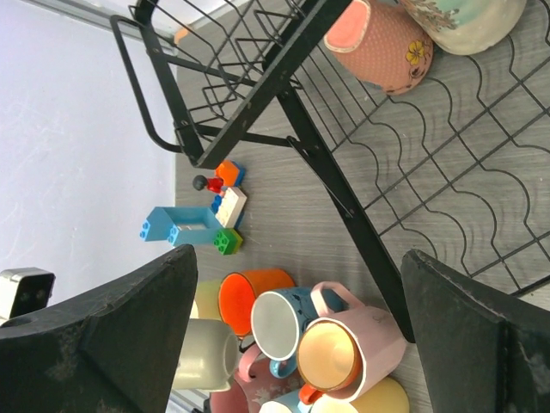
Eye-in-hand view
Query: Scanning the photo from its right edge to its left, does the centre come after or before the yellow mug @ (389, 395)?
Result: after
Query: Which edge of the image, left or right, should be trimmed inward to remove the pink mug @ (351, 348) while keeping the orange mug @ (245, 284)?
Result: right
Query: Going by the picture, should the yellow mug @ (389, 395) be shifted right or left to make it less off-centre?
Result: left
